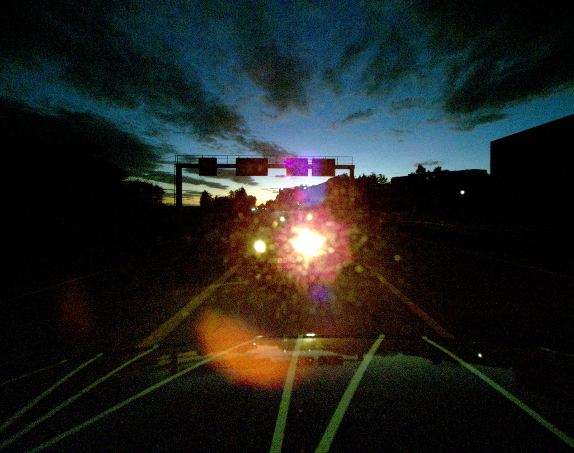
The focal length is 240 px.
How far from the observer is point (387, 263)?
697cm

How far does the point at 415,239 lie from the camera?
11312 mm

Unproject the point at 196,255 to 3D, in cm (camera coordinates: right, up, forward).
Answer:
(-349, -111, 964)

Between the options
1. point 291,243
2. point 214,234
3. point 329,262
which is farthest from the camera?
point 214,234

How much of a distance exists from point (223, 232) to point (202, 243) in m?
6.73

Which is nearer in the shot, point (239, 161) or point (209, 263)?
point (209, 263)

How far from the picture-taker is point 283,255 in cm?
534

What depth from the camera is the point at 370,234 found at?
14.0 m

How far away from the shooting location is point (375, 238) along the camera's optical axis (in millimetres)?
12091

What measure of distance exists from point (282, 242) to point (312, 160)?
2613 centimetres

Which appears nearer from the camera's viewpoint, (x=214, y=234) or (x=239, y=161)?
(x=214, y=234)

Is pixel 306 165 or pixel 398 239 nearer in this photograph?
pixel 398 239

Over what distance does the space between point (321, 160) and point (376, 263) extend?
24.1m

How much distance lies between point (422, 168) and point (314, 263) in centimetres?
6479

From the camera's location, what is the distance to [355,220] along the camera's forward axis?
996 inches

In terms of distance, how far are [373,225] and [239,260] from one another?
14.2m

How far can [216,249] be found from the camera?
1090 cm

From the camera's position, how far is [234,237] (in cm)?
1539

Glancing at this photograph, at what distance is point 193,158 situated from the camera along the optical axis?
29579 mm

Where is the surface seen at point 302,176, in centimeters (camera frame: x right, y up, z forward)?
(203, 641, 3030)

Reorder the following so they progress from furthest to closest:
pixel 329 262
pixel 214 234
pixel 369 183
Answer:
pixel 369 183 → pixel 214 234 → pixel 329 262

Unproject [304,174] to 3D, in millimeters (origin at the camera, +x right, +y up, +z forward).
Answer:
(2227, 6687, 30292)

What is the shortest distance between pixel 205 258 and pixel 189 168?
24.6 metres
